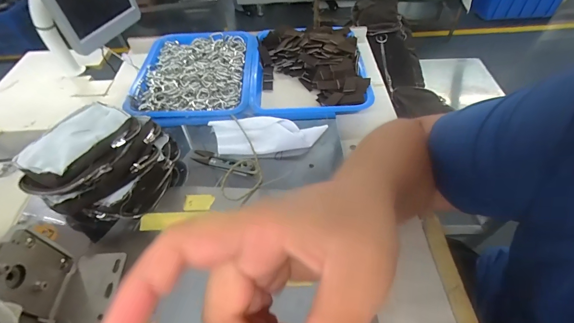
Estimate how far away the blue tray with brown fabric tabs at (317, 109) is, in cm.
60.5
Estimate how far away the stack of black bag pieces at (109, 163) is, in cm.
42.3
